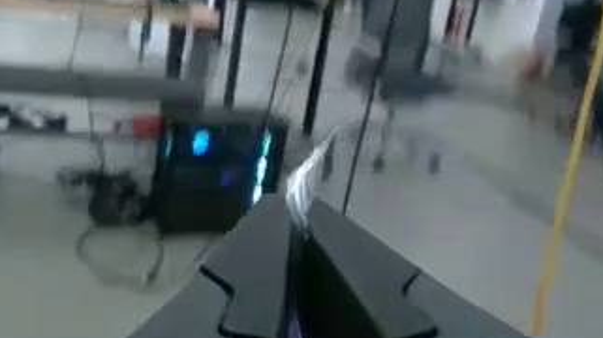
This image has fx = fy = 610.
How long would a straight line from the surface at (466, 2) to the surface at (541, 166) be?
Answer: 58 in
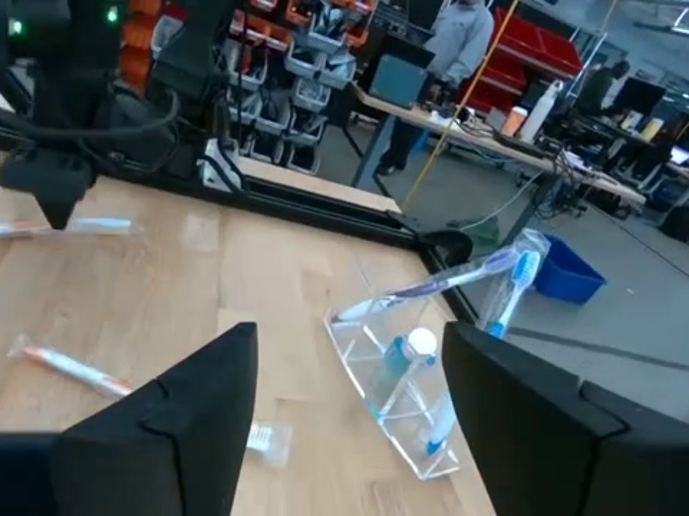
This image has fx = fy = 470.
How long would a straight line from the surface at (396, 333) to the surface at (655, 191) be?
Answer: 228 in
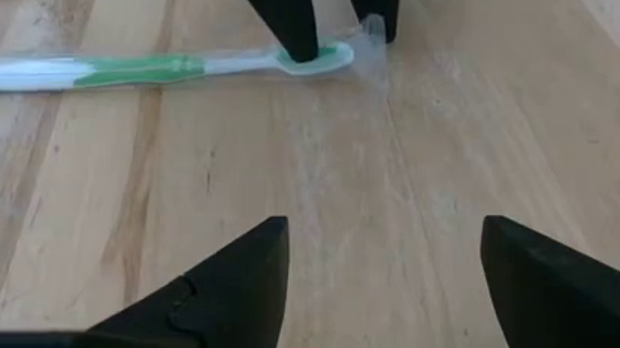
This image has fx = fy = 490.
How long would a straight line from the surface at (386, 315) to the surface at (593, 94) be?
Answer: 4 in
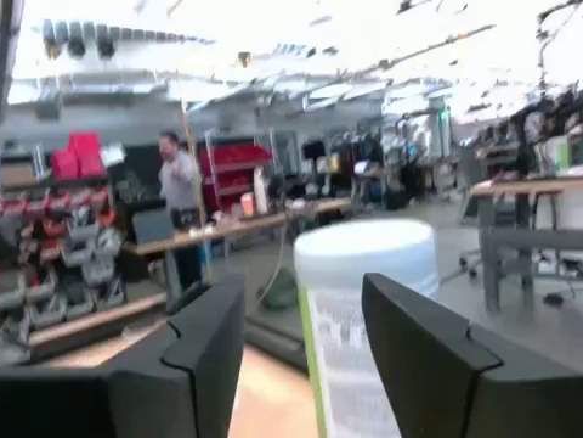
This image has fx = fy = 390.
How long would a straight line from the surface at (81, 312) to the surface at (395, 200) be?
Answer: 180 in
